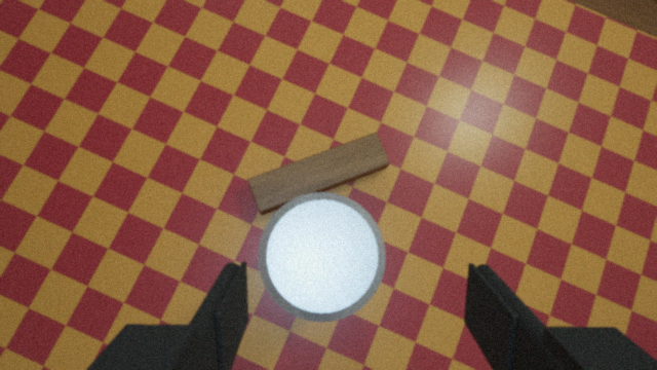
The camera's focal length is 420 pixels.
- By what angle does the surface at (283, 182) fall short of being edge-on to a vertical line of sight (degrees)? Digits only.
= 90
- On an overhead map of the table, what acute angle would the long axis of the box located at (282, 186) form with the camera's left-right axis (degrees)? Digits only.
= 22
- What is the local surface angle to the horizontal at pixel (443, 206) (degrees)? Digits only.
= 0
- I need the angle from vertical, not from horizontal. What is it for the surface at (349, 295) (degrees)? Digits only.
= 90
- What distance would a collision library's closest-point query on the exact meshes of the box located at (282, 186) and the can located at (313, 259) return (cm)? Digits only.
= 1.8
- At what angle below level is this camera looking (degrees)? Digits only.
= 78
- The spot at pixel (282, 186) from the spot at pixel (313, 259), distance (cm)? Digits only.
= 13.0
